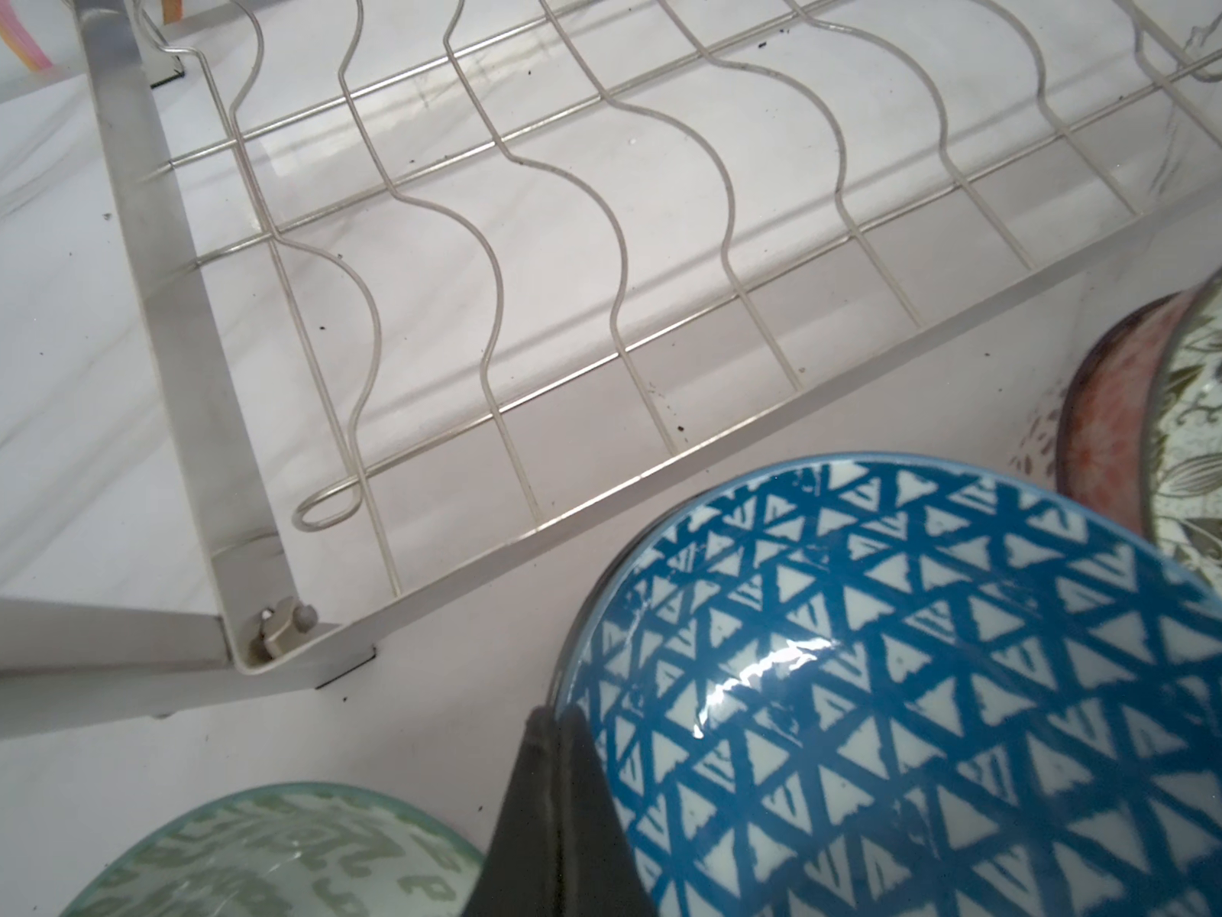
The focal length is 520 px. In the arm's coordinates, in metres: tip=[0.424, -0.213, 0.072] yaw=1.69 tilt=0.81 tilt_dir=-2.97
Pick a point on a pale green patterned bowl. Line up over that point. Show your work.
Pale green patterned bowl: pixel (276, 858)
Going straight down, the gripper lands at: (564, 705)
Gap right in the picture ≈ -0.070 m
Gap up in the picture ≈ -0.030 m
Picture right, in the arm's axes = (cos(yaw), sin(yaw)) = (cos(1.69), sin(1.69)) = (-0.119, 0.993)
Picture up, in the arm's axes = (-sin(yaw), cos(yaw)) = (-0.993, -0.119)
Move = gap right · picture right + gap up · picture up = -0.070 · (-0.119, 0.993) + (-0.030) · (-0.993, -0.119) = (0.038, -0.066) m
New position = tip + move = (0.424, -0.213) + (0.038, -0.066) = (0.462, -0.279) m
Distance to move = √(0.038² + (-0.066)²) = 0.076 m
Lined up to begin with (within 0.02 m)? 0.076 ≥ 0.02, so no
